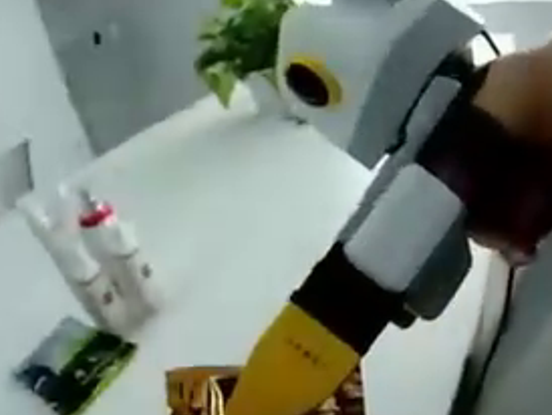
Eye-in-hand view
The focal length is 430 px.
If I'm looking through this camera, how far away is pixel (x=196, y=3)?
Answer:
I'd estimate 2.703m.
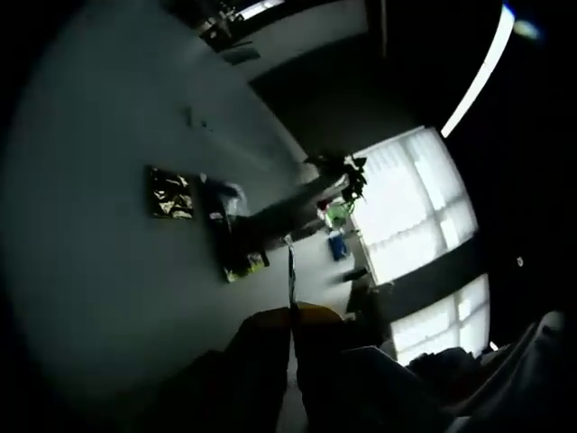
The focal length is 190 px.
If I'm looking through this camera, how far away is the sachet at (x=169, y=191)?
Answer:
I'd estimate 0.188m.
